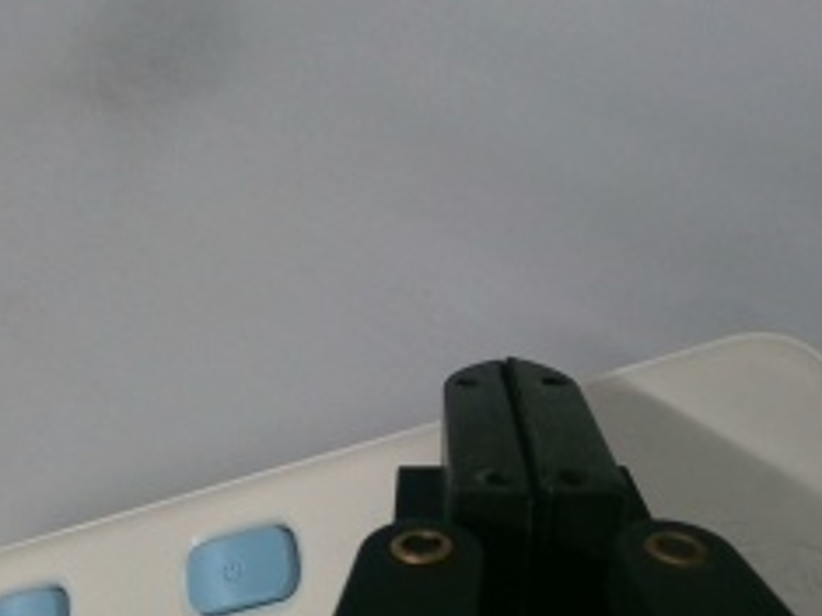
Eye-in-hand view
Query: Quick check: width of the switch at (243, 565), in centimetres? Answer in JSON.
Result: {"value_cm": 1.2}
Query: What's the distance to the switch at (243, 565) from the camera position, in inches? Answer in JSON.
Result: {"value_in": 4.7}
